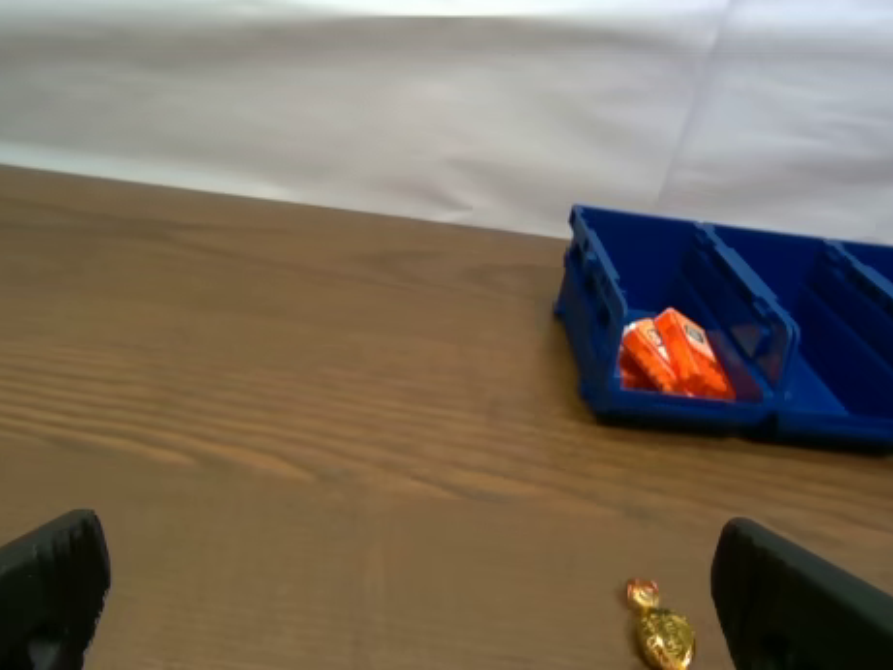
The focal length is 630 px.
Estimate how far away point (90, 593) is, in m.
0.097
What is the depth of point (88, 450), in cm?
32.1
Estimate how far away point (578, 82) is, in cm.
53.0
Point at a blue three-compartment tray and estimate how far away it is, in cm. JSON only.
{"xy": [868, 334], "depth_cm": 41.0}
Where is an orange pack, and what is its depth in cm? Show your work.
Position in the image: (696, 366)
Edge pixels: (667, 308), (712, 398)
Size in pixels = √((712 − 667)² + (398 − 308)²) = 101 px
Real size ≈ 6.2 cm
Distance from the camera = focal length × real size ÷ size in pixels = 630 × 6.2 ÷ 101 = 38.7 cm
